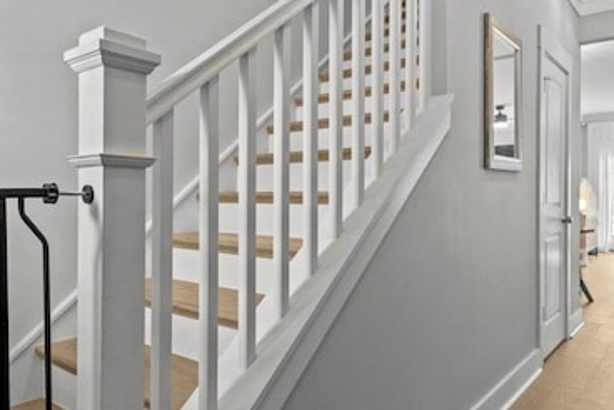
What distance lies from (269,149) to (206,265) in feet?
5.78

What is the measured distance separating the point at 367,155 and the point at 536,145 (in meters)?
1.74

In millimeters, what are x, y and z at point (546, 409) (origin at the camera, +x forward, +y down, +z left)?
(2816, 1057, -1232)

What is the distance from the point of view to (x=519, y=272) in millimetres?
3064

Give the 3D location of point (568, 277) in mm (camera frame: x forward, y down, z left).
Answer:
(4067, 541, -1945)

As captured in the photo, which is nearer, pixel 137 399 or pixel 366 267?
pixel 137 399

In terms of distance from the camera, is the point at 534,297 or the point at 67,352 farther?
the point at 534,297

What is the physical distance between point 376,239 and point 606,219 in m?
10.5

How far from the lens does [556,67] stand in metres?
3.86

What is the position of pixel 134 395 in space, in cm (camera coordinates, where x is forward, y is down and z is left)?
(100, 37, 34)

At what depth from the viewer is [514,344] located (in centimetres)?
300

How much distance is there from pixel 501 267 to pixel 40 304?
220 centimetres

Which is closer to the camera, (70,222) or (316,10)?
(316,10)

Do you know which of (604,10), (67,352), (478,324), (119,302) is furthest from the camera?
(604,10)

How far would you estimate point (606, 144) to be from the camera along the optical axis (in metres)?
10.5

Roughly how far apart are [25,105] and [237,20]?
1.26 m

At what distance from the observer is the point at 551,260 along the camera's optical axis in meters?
3.73

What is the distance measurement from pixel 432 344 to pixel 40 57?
74.1 inches

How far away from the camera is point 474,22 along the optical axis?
2420mm

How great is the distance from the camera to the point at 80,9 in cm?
205

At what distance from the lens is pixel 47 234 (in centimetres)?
200

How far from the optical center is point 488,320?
2.63m

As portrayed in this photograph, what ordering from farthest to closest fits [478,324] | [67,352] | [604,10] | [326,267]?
[604,10] → [478,324] → [67,352] → [326,267]
